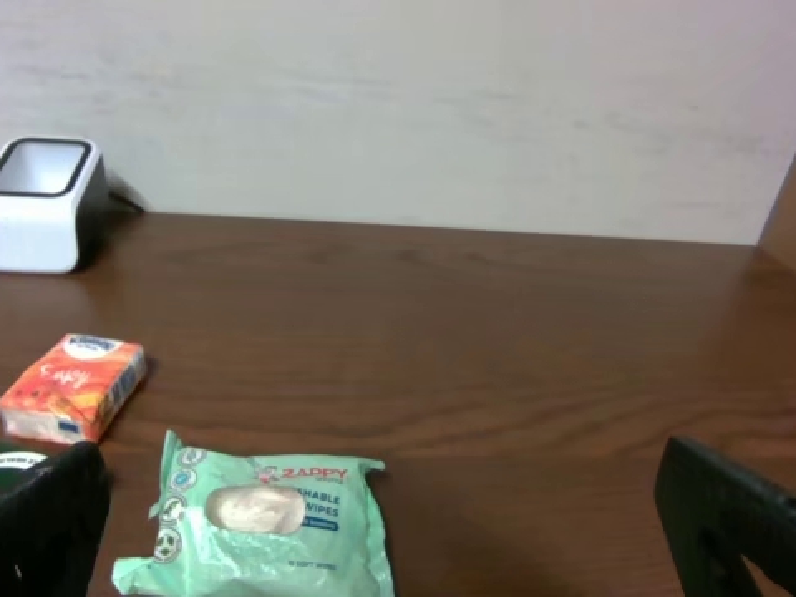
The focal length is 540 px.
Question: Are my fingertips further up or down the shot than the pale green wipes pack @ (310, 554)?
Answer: up

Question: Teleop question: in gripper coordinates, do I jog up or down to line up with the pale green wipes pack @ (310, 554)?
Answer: down

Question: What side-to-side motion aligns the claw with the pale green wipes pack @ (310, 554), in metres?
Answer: left by 0.028 m

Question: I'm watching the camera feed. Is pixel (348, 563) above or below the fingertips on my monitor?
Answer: below

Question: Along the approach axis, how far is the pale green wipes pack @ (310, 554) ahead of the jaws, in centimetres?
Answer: 9.0 cm

